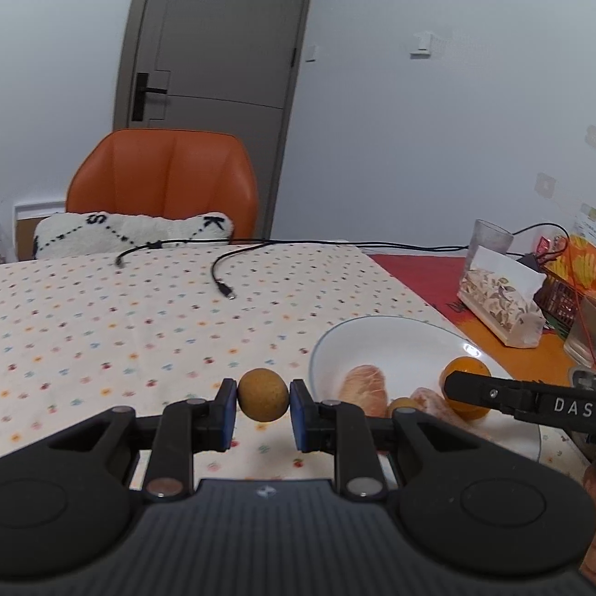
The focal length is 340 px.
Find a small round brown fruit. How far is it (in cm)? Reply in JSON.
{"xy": [263, 394], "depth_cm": 14.5}
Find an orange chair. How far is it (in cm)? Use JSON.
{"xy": [163, 184], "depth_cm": 79.0}
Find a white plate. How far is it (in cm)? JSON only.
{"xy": [379, 335], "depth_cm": 30.4}
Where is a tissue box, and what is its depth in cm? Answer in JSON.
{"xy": [503, 303], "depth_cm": 39.1}
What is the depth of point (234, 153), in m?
0.758
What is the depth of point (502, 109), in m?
0.633
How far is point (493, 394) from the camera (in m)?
0.139
